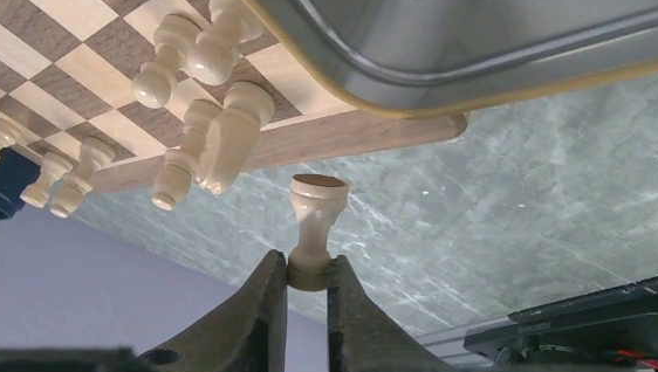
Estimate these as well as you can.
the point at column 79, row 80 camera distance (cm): 21.1
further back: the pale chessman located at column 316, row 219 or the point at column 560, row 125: point at column 560, row 125
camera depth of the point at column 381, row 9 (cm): 11.8
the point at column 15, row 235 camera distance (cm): 53.2
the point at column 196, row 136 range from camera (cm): 19.0
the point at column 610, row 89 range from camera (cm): 15.5
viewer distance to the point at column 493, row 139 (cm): 19.4
